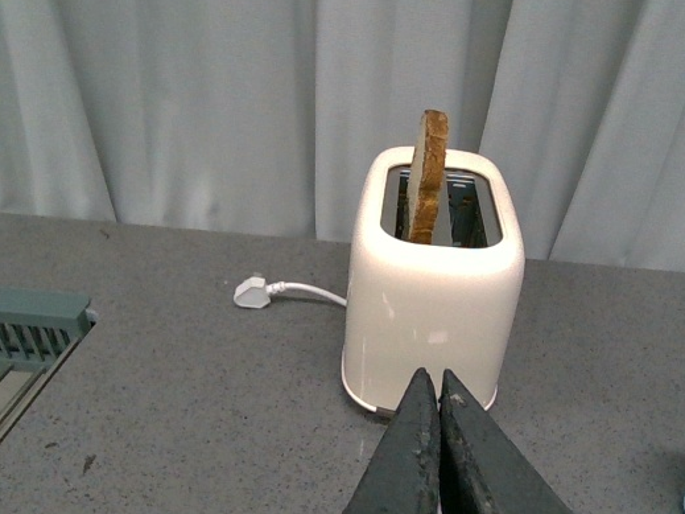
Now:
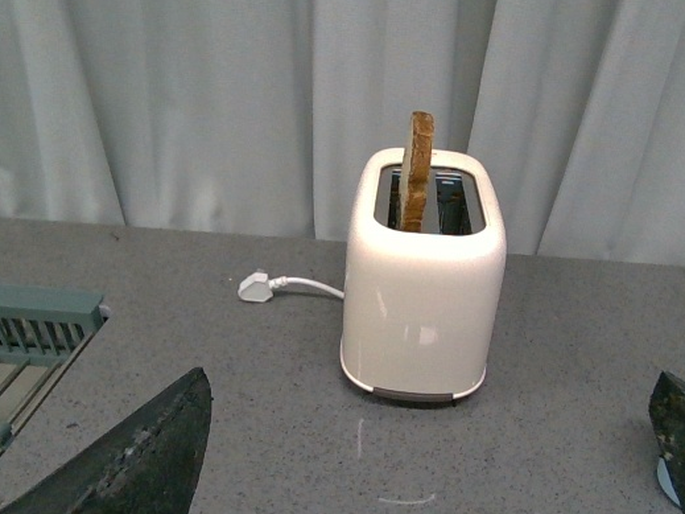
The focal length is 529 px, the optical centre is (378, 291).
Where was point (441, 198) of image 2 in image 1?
[452, 202]
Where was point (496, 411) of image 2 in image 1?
[508, 434]
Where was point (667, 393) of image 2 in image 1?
on the gripper
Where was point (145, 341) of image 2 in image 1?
[134, 350]
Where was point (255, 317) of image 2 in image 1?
[251, 325]
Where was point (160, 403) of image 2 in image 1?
on the gripper
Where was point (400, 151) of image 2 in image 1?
[409, 150]
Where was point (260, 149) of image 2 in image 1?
[259, 145]
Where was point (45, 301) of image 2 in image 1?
[28, 305]
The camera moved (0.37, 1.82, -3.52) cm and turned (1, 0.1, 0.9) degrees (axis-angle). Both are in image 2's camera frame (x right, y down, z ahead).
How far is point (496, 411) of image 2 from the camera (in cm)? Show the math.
Same point in image 1: (508, 434)
Lens distortion: small
Corrected for the turn = (508, 434) rotated by (-1, -0.1, -0.9) degrees = (510, 442)
Parallax in y = 442 - 411 = 31 px
Pixels from centre = 442 - 291 = 151 px
Depth = (focal length * move down - pixels from centre * move ahead) / parallax = (529 * 1.82 - 151 * (-3.52)) / 31 = (962.78 - (-531.52)) / 31 = 1494.3 / 31 = 48.2 cm
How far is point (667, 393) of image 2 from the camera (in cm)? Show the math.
Same point in image 1: it moves with the camera, so can't triangulate
Depth by eye: about 9.4 cm
